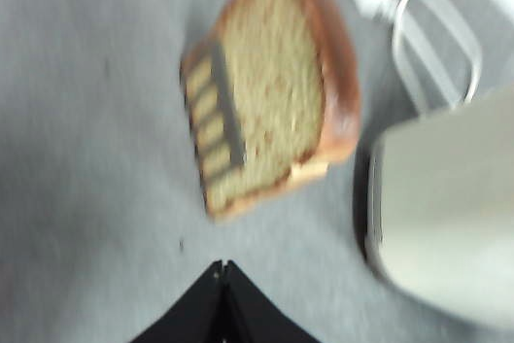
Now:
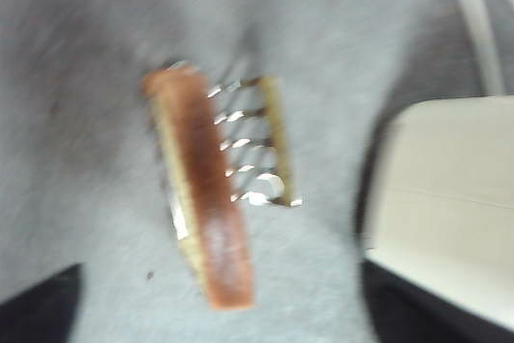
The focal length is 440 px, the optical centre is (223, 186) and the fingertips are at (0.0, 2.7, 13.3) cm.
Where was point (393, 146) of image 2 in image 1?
[378, 159]
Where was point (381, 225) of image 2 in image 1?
[381, 214]
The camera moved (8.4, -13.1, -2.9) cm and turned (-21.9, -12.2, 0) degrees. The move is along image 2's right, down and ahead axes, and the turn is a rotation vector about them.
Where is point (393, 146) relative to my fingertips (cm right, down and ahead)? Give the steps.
Match in image 1: (378, 159)
Lens distortion: small
Without the rotation = (378, 159) rotated by (21.9, 12.2, 0) degrees = (521, -38)
Parallax in y = -38 - 146 = -184 px
Pixels from centre = -38 - 186 = -224 px
Depth = (focal length * move down - pixels from centre * move ahead) / parallax = (440 * (-13.1) - (-224) * (-2.9)) / (-184) = (-5764 - 649.6) / (-184) = -6413.6 / (-184) = 34.9 cm
Right of the camera = (x - centre x) * depth / focal length = (393 - 223) * 34.9 / 440 = 13.5 cm
Down from the camera = (y - centre y) * depth / focal length = (146 - 186) * 34.9 / 440 = -3.2 cm
Offset = (right, down, depth) - fingertips = (13.5, -3.2, 34.9) - (0.0, 2.7, 13.3) = (13.5, -5.9, 21.6) cm
Between the fingers? no
